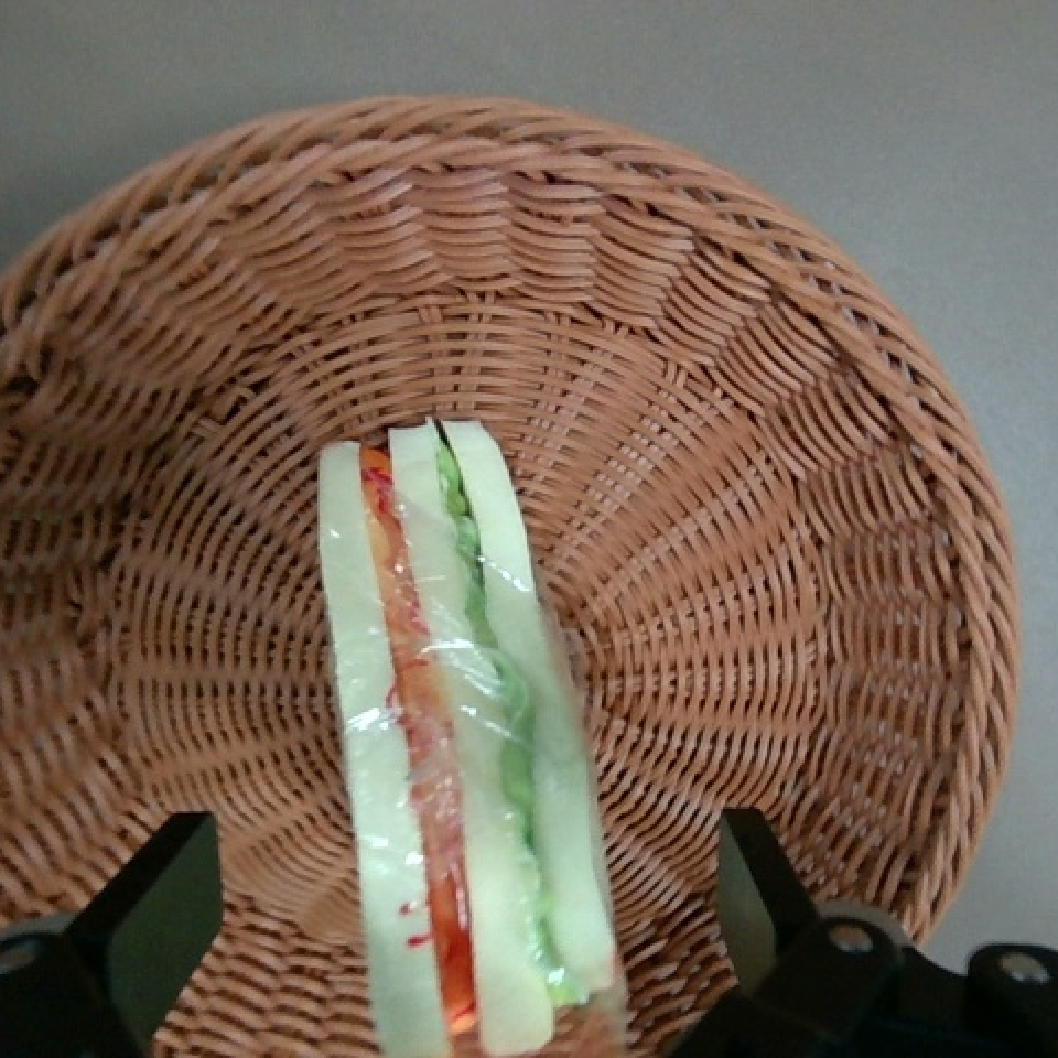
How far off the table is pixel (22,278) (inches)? Around 2.2 in.
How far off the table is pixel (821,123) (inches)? Around 0.0 in.
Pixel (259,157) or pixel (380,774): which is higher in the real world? Pixel (380,774).
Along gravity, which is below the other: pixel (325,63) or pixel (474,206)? Pixel (325,63).
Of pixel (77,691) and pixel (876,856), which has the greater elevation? Pixel (876,856).
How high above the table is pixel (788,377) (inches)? Around 1.2 in.
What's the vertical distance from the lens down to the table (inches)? Around 10.1 in.
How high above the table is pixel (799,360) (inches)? Around 1.4 in.
